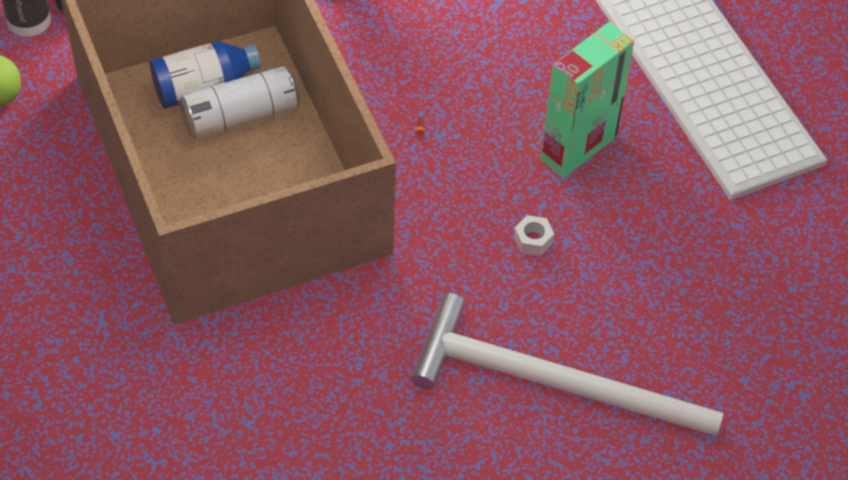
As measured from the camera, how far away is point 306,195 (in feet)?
6.188

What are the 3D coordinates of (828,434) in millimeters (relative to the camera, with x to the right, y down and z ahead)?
(432, 208, 1923)

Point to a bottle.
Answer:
[200, 69]

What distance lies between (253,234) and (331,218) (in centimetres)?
8.9

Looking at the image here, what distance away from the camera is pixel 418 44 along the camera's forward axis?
2223 millimetres

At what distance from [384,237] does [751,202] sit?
0.437 meters

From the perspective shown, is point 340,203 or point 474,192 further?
point 474,192

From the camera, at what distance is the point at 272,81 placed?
211.0cm

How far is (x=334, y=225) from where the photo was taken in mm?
1950

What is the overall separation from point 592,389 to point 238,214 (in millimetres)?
419

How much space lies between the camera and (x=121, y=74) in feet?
7.148

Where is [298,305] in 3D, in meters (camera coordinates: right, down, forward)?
(-0.139, 0.073, 1.999)

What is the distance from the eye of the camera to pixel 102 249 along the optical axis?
203.5 cm

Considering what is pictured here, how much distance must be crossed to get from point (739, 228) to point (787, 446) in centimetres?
28.4

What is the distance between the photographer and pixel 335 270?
2.021 metres

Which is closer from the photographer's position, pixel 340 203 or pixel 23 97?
pixel 340 203

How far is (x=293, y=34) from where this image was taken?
84.45 inches

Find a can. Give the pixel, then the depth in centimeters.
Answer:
(239, 102), 209.8 centimeters

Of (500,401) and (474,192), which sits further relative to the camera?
(474,192)
